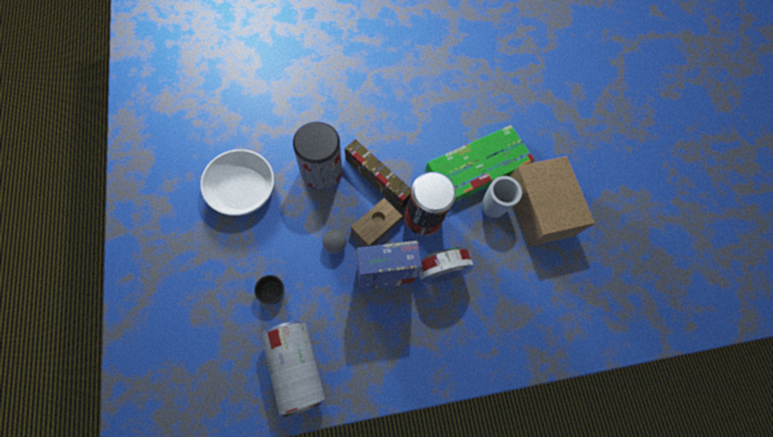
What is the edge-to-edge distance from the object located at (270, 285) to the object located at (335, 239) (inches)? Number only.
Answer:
3.3
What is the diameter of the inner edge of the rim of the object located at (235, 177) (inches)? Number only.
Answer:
4.5
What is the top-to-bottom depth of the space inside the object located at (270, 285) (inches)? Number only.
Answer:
0.9
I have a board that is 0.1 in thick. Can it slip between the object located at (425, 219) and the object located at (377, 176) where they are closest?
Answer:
yes
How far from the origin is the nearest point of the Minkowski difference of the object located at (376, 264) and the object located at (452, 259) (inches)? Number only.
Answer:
0.2
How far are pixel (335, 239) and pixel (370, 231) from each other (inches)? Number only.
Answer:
2.4
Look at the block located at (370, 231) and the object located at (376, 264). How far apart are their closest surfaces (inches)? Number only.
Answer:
1.1
